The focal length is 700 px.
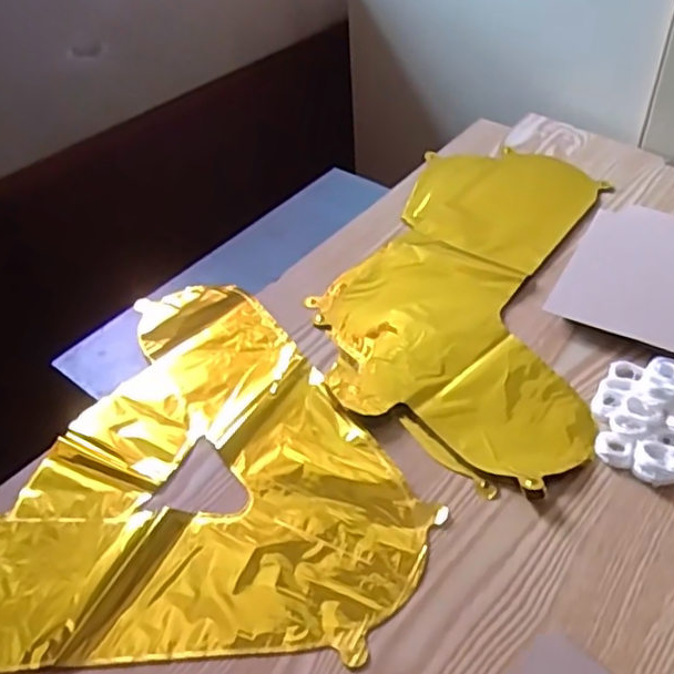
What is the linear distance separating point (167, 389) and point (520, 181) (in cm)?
43.4

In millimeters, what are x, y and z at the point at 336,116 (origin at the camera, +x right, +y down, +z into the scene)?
(-2, -443, 1401)

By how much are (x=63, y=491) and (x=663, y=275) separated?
0.529 m

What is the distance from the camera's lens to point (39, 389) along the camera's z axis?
107.8 cm

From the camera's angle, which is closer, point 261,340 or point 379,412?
point 379,412

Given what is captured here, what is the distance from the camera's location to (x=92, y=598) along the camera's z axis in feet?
1.462

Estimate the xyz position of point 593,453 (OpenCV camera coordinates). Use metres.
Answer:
(0.184, 0.084, 0.510)

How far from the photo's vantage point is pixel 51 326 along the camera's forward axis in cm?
106.4

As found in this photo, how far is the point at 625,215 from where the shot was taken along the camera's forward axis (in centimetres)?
70.2

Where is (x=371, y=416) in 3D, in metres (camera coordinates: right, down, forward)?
(0.027, 0.061, 0.541)

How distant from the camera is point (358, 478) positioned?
501 millimetres

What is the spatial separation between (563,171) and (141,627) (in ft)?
1.994

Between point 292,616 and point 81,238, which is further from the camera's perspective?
point 81,238

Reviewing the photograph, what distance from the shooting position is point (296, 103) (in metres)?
1.320

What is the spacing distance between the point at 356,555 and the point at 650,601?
181mm

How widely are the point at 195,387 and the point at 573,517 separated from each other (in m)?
0.301

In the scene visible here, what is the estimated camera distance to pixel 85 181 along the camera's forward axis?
1.032 metres

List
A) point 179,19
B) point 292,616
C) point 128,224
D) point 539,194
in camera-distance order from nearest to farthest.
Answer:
point 292,616
point 539,194
point 179,19
point 128,224

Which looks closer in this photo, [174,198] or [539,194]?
[539,194]

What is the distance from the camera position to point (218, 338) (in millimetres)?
616

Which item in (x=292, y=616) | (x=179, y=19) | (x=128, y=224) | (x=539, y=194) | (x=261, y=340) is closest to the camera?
(x=292, y=616)

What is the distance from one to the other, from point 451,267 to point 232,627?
377 millimetres

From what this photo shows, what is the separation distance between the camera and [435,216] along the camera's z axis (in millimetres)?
721
